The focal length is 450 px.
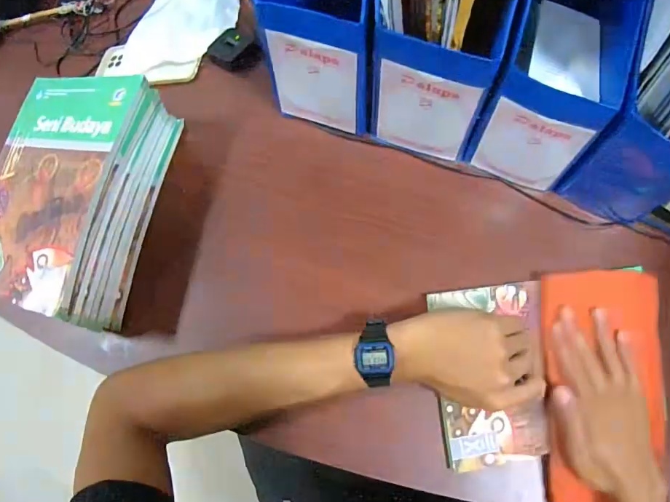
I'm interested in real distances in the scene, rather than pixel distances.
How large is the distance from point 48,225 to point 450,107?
1.288 ft

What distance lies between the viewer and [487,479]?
370 mm

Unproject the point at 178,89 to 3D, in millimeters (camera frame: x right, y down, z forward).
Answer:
(-207, -210, 533)

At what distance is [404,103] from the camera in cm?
40.2

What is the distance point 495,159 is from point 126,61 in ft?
1.663

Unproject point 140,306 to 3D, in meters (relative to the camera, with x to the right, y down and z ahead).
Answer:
(-0.211, 0.055, 0.450)

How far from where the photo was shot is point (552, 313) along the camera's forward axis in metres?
0.400

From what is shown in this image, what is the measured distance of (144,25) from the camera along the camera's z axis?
564 millimetres

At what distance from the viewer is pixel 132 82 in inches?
16.12

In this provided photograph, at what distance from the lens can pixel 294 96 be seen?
446 millimetres

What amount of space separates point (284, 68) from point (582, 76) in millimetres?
277

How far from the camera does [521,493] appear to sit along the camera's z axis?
366 mm

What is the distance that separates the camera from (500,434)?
37.7cm

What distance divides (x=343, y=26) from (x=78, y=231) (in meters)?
0.289

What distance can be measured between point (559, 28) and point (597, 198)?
0.190 meters

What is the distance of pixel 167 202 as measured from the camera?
47.7cm

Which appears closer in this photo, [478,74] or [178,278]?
[478,74]

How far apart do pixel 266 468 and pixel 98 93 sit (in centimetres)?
52.3

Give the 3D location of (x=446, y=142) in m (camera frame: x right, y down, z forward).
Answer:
(0.111, -0.112, 0.441)
